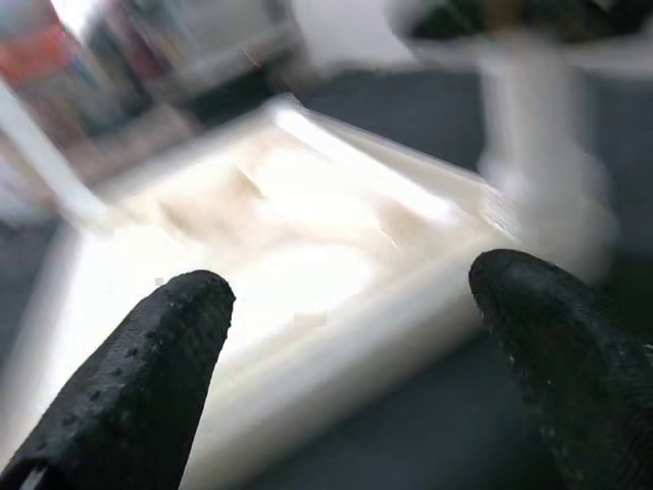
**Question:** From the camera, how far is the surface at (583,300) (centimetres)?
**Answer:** Somewhere near 7.0 centimetres.

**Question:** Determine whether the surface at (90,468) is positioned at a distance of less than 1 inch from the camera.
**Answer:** No.

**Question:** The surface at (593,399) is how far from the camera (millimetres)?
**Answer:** 62 millimetres from the camera.

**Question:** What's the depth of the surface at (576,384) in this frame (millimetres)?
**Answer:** I'd estimate 66 millimetres.

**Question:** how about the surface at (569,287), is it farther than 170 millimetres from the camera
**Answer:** No.

